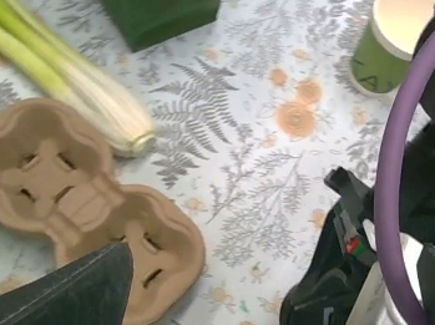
Looking down from my wrist, is the takeout coffee cup at (394, 38) off to my left? Yes or no? -> No.
How far left/right must the TCP travel to sit in line with the rough moulded-pulp cup carrier at (89, 206)? A rough figure will do. Say it as you would aloud. -> Left fifteen centimetres.
How far in front of the tool tip does the rough moulded-pulp cup carrier at (89, 206) sit along the gripper's axis, ignoring sideways offset? A rough figure will do. Say it as you would aloud. -> Seventeen centimetres.
gripper pushed 20 centimetres where it points... still short of the takeout coffee cup at (394, 38)? Yes or no? -> Yes.
